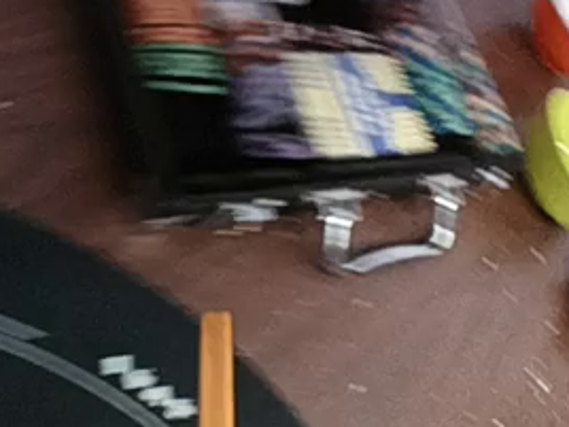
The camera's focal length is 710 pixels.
> Find the depth of the spot at pixel (90,122). Tell me briefly.
Somewhere near 317 mm.
> Find the depth of the spot at pixel (160,270). Tell me briefly.
Somewhere near 311 mm.
> Find the depth of the spot at pixel (493,100). Tell me briefly.
Somewhere near 464 mm.
> Find the depth of the spot at pixel (351,389). Tell me briefly.
Somewhere near 351 mm.
> Find the depth of the spot at pixel (555,391). Tell me briefly.
Somewhere near 460 mm.
> Find the depth of the spot at pixel (340,306). Tell me briefly.
Somewhere near 369 mm.
